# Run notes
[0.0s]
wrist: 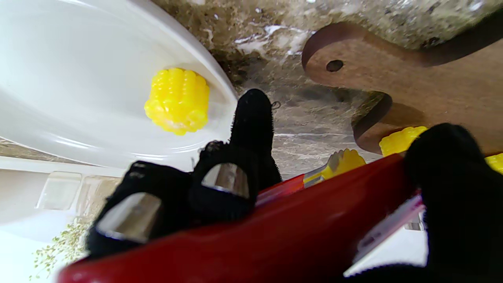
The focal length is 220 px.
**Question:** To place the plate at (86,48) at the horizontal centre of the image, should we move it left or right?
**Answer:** Right

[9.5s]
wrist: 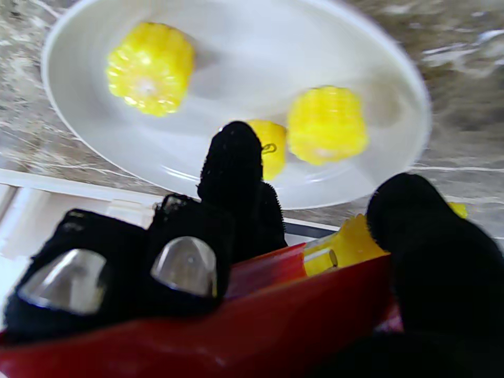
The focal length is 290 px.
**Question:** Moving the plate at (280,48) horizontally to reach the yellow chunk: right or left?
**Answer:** Left

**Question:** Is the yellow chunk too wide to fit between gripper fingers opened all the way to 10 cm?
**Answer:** No

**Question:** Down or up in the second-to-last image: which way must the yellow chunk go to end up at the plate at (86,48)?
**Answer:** Up

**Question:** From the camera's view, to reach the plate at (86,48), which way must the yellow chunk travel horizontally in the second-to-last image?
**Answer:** Left

